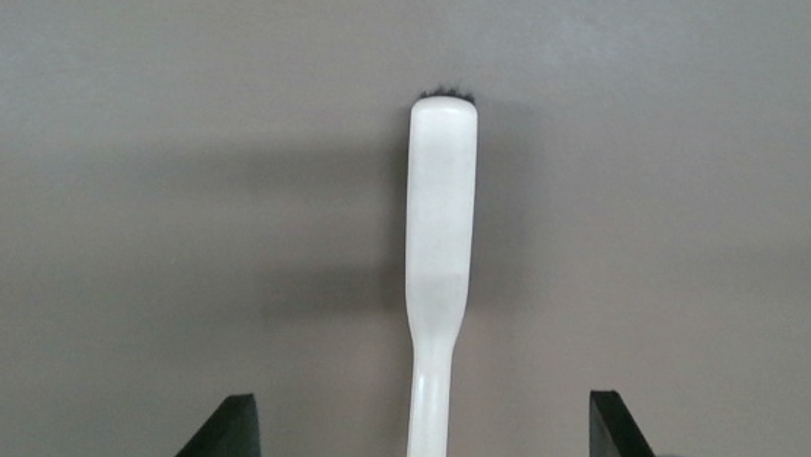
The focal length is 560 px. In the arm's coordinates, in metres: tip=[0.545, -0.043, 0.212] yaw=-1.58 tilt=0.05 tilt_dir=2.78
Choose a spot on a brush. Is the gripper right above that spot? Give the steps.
Brush: pixel (441, 239)
Where the gripper would land: (445, 253)
Offset right in the image: about -0.002 m
Offset up in the image: about 0.009 m
Image right, in the arm's axes = (cos(yaw), sin(yaw)) = (cos(-1.58), sin(-1.58)) = (-0.009, -1.000)
Image up, in the arm's axes = (-sin(yaw), cos(yaw)) = (1.000, -0.009)
Move = offset right * image right + offset up * image up = -0.002 * (-0.009, -1.000) + 0.009 * (1.000, -0.009) = (0.009, 0.002) m
Target = tip + move = (0.545, -0.043) + (0.009, 0.002) = (0.554, -0.041) m
Length of the move = sqrt(0.009^2 + 0.002^2) = 0.009 m
Lined up (within 0.02 m)? 0.009 < 0.02, so yes
